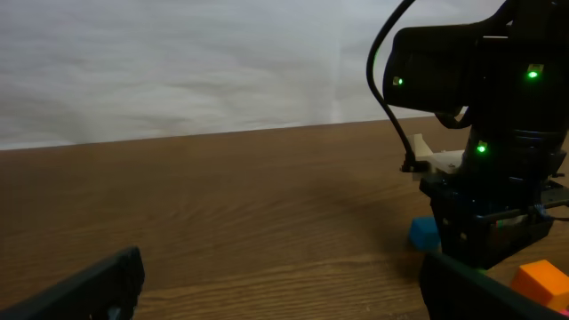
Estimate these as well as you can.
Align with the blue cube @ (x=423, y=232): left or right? Right
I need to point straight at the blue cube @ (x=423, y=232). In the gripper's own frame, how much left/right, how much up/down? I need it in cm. Right: 15.4 centimetres, down: 14.5 centimetres
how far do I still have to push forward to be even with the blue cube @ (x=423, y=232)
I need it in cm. 19.6 centimetres
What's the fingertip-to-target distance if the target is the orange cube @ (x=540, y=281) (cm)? 26.1 centimetres
